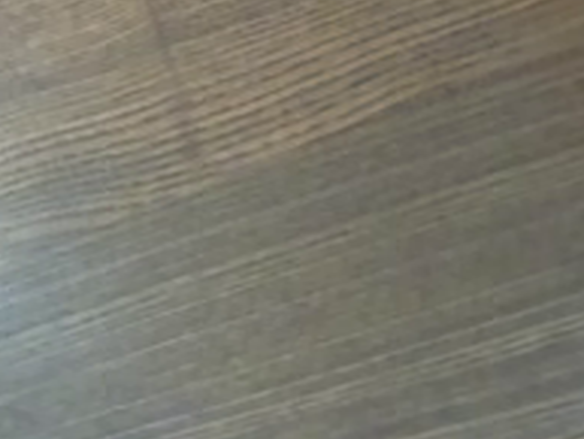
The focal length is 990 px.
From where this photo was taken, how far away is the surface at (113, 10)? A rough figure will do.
Roughly 32 cm from the viewpoint.

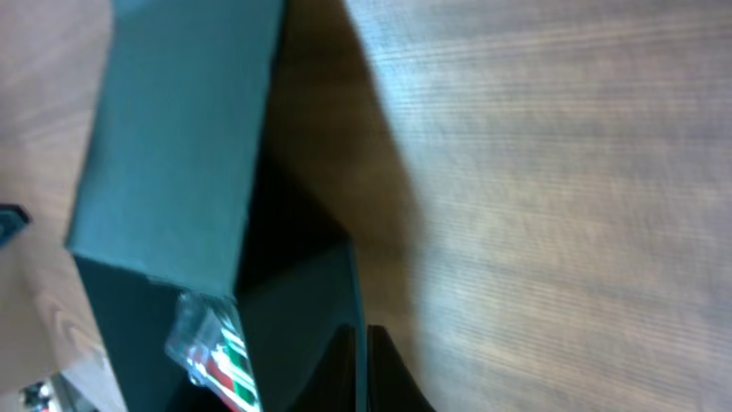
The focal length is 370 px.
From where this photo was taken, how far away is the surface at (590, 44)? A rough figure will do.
Roughly 13 cm from the viewpoint.

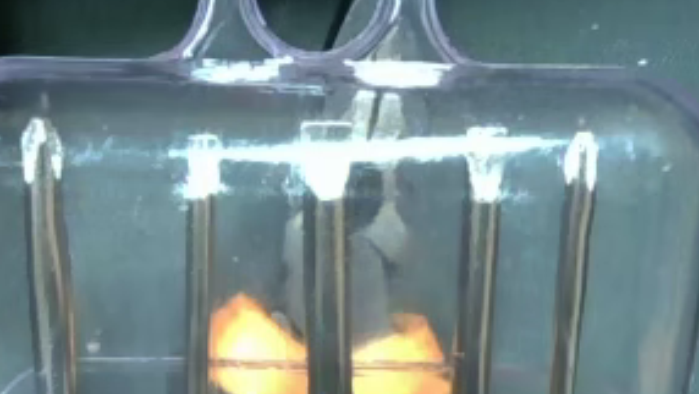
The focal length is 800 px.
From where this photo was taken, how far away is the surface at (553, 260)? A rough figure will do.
Roughly 6 cm from the viewpoint.

